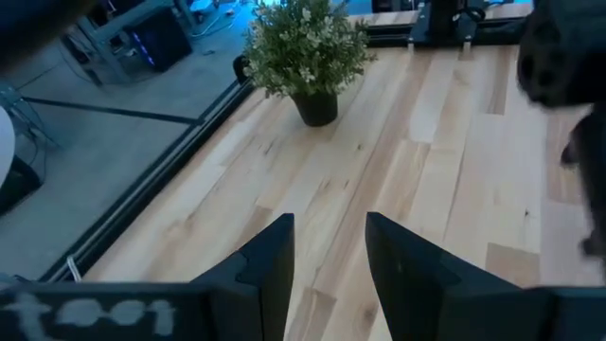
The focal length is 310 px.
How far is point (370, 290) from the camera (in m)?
0.327
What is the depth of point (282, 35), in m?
0.407
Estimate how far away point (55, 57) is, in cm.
417.8
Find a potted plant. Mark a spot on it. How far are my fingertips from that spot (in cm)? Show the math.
Where the fingertips would meet: at (333, 227), depth ≈ 11.0 cm
Potted plant: at (307, 52), depth ≈ 40.8 cm
Forward = object depth − fingertip depth = 40.8 − 11.0 = 29.8 cm
Right of the fingertips ≈ -0.7 cm
Down from the fingertips ≈ -18.0 cm
Distance = √(forward² + right² + down²) = √(29.8² + (-0.7)² + (-18.0)²) = 34.8 cm
